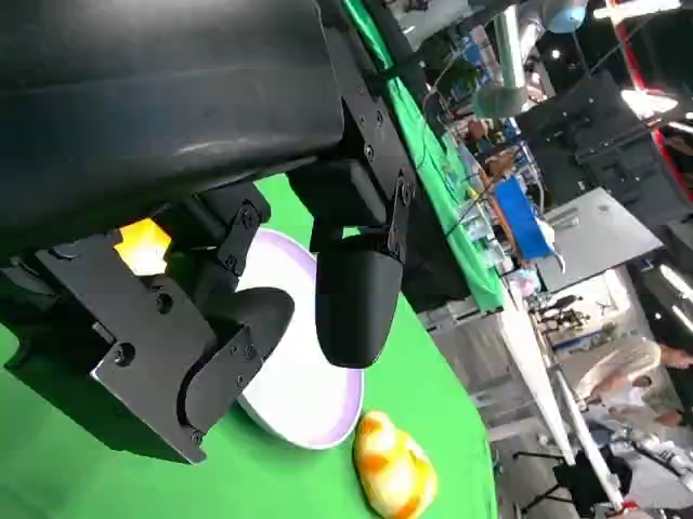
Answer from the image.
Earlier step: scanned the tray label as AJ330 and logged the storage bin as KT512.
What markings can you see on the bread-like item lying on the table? It has orange-brown patches over a pale yellow surface.
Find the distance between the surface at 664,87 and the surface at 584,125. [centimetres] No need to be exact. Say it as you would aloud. three hundred fifty-nine centimetres
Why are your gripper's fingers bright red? They aren't red; the gripper's fingers are black.
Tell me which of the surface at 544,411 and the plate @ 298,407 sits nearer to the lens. the plate @ 298,407
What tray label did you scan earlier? The tray label was AJ330.
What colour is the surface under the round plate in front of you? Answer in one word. Green
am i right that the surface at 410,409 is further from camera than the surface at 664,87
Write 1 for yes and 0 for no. 0
